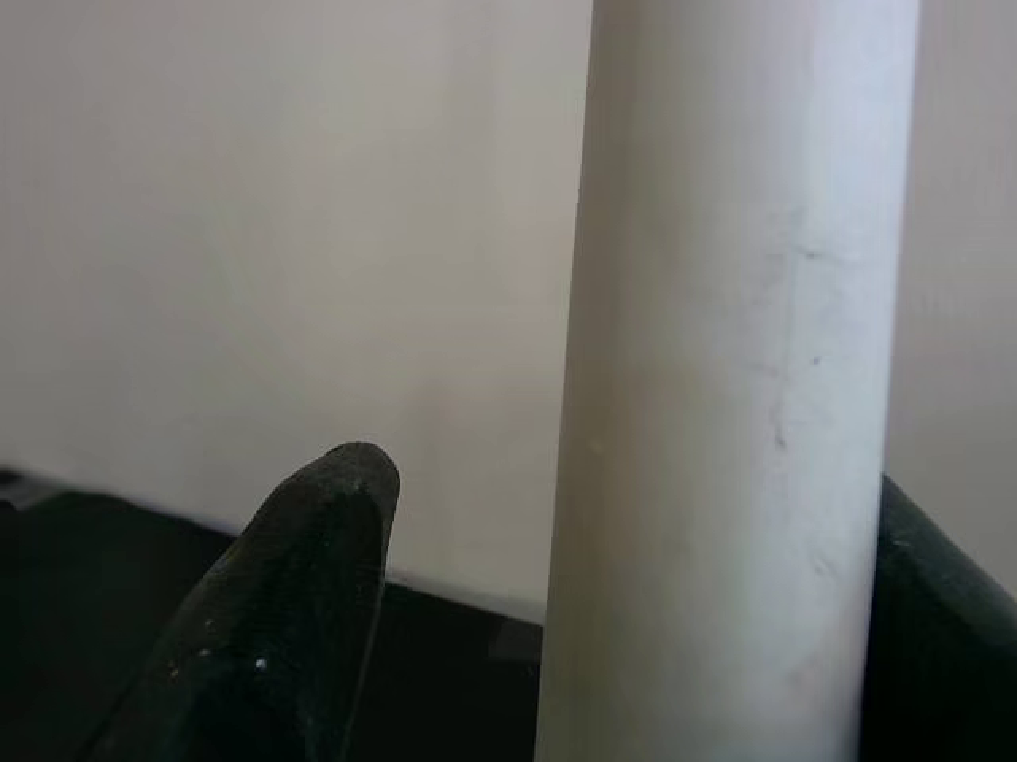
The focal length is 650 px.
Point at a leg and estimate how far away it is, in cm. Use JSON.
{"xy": [723, 399], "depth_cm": 6.0}
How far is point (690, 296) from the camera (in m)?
0.061
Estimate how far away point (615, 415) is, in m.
0.065
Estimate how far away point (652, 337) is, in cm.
6.3
